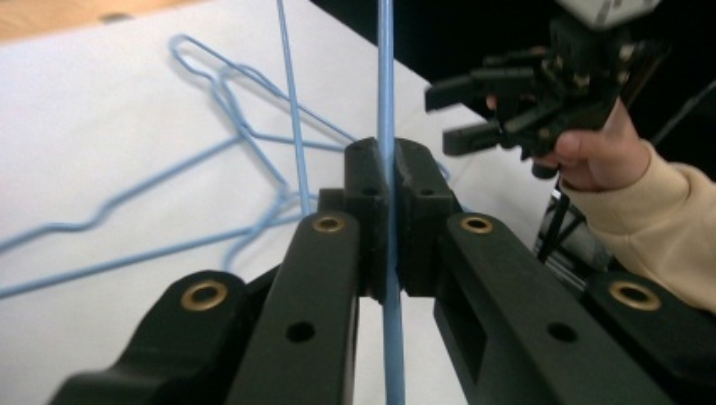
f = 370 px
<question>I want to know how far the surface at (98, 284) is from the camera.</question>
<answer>23.2 cm</answer>
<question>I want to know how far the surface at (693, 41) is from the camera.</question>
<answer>77.3 cm</answer>
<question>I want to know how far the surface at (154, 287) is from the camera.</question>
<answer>24.2 cm</answer>
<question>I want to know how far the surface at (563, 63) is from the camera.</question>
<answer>26.5 cm</answer>
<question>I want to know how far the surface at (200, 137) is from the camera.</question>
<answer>33.2 cm</answer>
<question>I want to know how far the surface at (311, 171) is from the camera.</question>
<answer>35.2 cm</answer>
